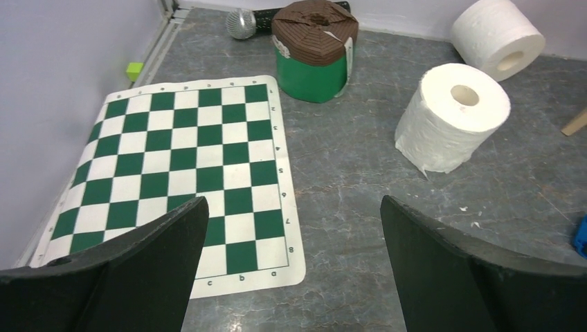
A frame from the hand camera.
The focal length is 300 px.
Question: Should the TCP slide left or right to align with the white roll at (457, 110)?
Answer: right

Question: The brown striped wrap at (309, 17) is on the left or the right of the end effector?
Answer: right

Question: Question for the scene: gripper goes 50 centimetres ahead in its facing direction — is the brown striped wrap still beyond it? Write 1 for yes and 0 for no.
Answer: 0

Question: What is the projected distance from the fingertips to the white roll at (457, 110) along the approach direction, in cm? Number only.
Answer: 20.0

